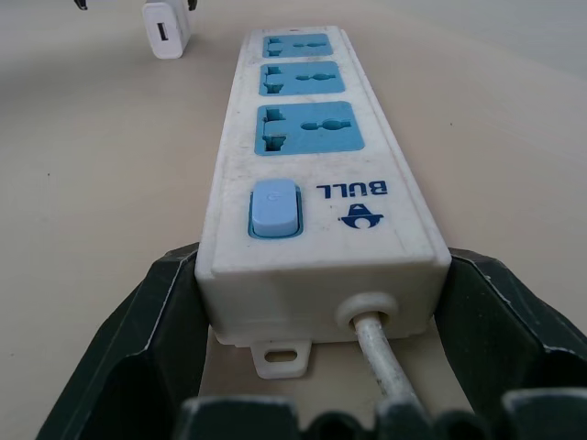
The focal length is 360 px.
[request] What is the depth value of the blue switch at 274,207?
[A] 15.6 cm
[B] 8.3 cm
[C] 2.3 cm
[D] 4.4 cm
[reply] [B]
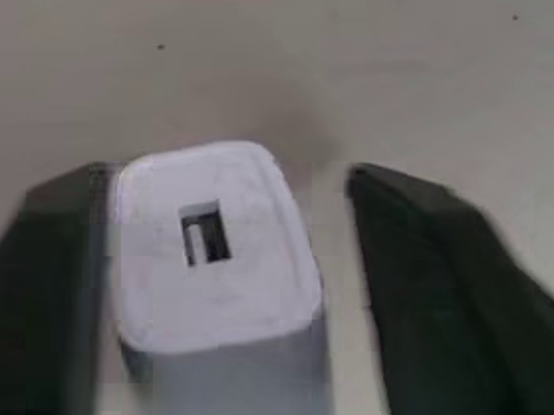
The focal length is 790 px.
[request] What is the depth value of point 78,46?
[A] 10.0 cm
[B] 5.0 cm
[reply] [A]
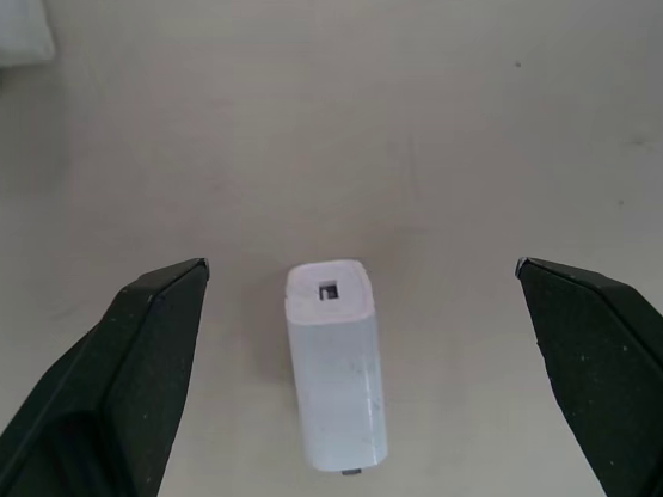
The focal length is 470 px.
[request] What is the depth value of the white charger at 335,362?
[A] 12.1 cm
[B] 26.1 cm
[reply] [A]
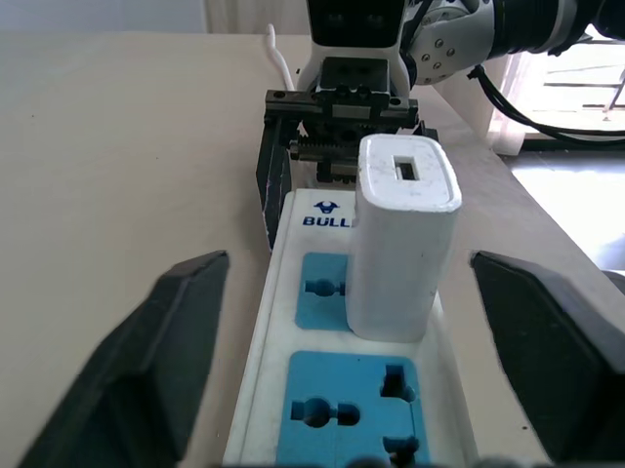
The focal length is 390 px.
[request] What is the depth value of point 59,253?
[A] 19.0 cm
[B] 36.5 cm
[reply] [A]
